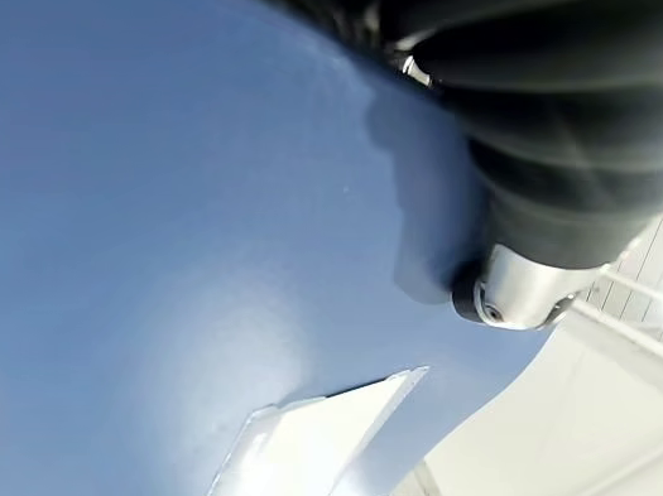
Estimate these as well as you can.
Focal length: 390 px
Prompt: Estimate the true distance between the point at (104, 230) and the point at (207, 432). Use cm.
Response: 7.6

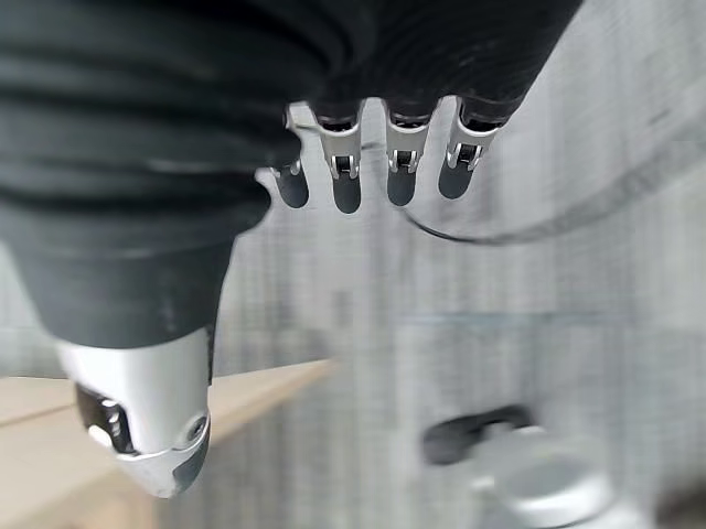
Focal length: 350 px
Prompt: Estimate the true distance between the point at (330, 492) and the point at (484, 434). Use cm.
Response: 28.9

